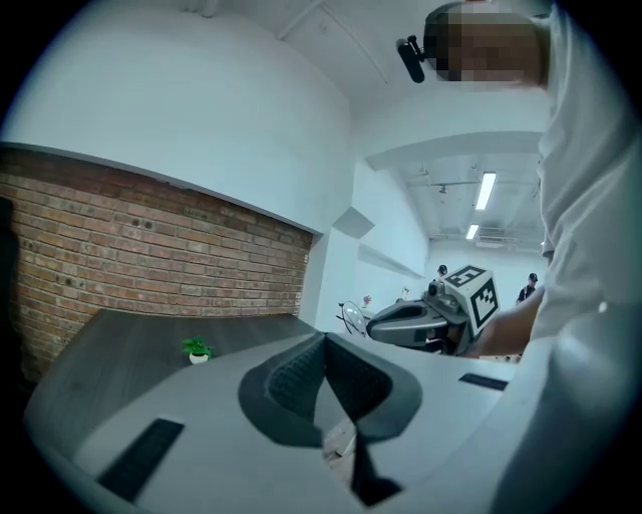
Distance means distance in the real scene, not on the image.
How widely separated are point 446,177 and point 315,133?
2.639 m

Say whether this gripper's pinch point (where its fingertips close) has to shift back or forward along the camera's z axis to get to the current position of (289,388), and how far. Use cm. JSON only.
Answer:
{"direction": "back", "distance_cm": 4.7}

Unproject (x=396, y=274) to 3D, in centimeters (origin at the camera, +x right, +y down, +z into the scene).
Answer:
(150.6, 35.0, 284.5)

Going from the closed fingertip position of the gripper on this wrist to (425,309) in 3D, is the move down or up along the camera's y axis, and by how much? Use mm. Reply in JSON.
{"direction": "down", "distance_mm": 27}

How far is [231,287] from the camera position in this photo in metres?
0.820

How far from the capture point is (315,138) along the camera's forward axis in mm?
1010

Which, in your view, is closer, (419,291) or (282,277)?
(282,277)

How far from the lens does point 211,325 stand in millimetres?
643

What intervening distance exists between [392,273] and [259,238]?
2.487 metres

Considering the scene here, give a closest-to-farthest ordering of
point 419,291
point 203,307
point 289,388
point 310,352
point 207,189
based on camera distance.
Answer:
point 289,388 < point 310,352 < point 207,189 < point 203,307 < point 419,291

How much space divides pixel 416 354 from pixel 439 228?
5743mm

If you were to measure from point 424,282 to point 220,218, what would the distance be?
6071 mm

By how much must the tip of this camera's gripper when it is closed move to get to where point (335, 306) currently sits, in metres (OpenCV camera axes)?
(0.108, 0.358, 1.107)

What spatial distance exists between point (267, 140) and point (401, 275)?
331.0 centimetres

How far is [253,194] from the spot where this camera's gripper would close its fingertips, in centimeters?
84.2

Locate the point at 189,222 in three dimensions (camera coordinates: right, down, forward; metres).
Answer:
(-0.692, -0.182, 0.634)

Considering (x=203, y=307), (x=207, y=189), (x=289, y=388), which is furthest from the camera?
(x=203, y=307)

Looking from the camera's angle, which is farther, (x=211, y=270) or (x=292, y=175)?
(x=292, y=175)

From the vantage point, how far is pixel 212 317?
0.729 meters

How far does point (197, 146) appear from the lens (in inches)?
19.88

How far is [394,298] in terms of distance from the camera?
9.449 feet

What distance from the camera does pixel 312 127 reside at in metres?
0.979

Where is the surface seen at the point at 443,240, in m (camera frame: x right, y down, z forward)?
(4.441, -0.608, 4.618)

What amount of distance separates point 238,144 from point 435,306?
1.032 m

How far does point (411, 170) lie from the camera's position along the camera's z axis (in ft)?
7.327

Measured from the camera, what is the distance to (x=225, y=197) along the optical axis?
67.4 centimetres

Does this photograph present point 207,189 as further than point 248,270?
No
